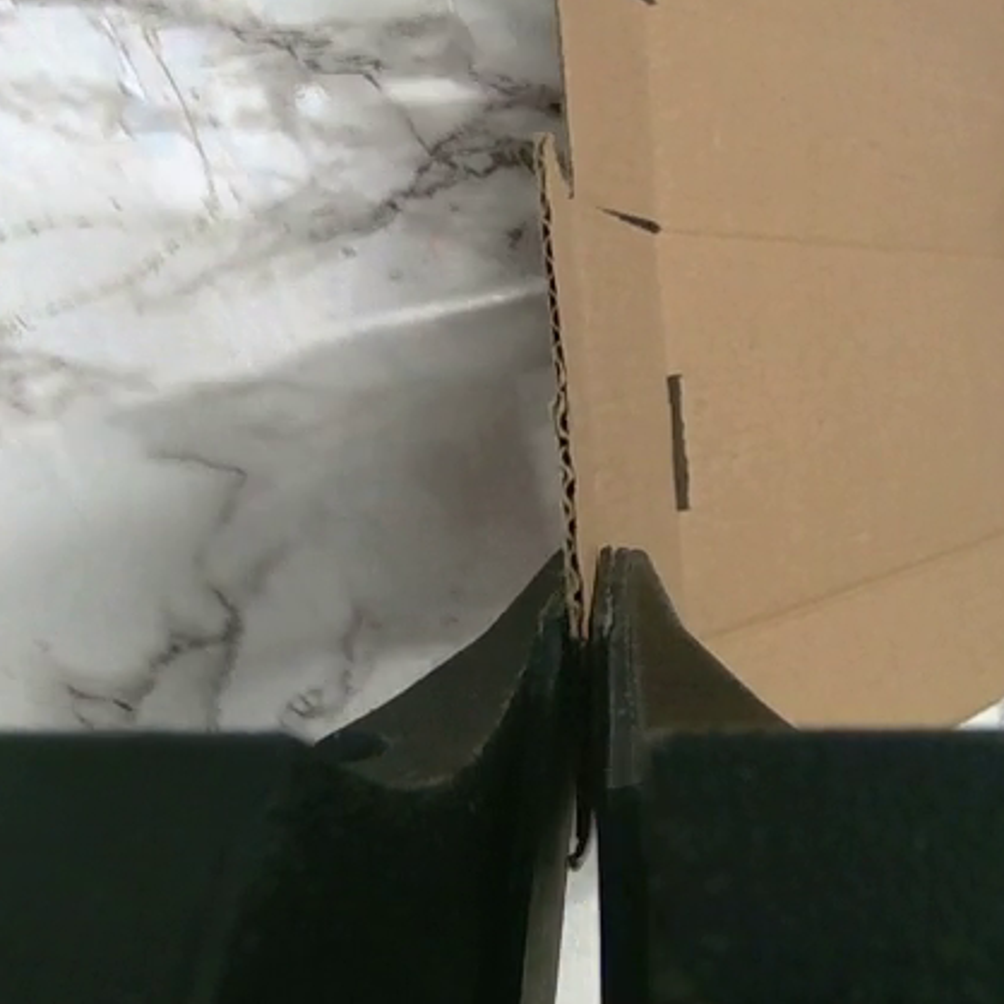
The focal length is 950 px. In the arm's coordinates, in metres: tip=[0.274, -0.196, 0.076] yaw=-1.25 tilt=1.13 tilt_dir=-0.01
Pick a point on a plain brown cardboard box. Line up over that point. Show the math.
Plain brown cardboard box: pixel (837, 392)
Going straight down, the gripper lands at: (432, 577)
Gap right in the picture ~ 0.102 m
Gap up in the picture ~ 0.048 m
Picture right, in the arm's axes = (cos(yaw), sin(yaw)) = (cos(-1.25), sin(-1.25)) = (0.315, -0.949)
Picture up, in the arm's axes = (-sin(yaw), cos(yaw)) = (0.949, 0.315)
Move = gap right * picture right + gap up * picture up = 0.102 * (0.315, -0.949) + 0.048 * (0.949, 0.315) = (0.078, -0.082) m
New position = tip + move = (0.274, -0.196) + (0.078, -0.082) = (0.352, -0.278) m
Length of the move = sqrt(0.078**2 + (-0.082)**2) = 0.113 m
Lined up to begin with (within 0.02 m)? 0.113 >= 0.02, so no
